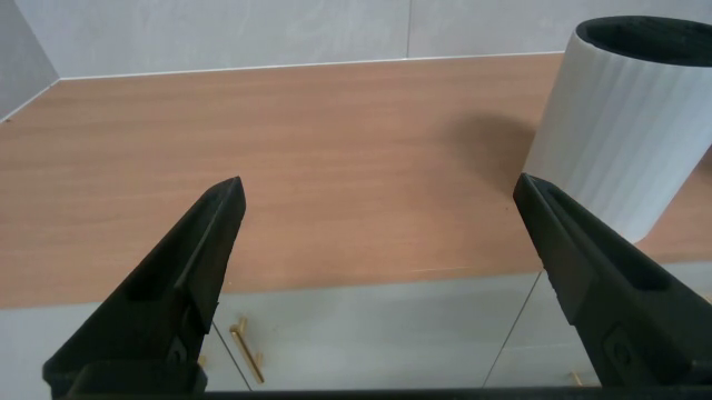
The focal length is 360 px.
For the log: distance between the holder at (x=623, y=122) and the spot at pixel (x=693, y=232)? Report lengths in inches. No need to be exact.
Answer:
About 8 in apart.
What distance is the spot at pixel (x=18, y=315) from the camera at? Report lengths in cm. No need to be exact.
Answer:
37 cm, roughly.
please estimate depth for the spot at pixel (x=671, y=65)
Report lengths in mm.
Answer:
Its depth is about 286 mm.
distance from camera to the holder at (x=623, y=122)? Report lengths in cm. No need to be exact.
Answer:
Maybe 32 cm.
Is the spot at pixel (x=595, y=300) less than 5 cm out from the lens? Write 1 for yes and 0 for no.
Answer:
0
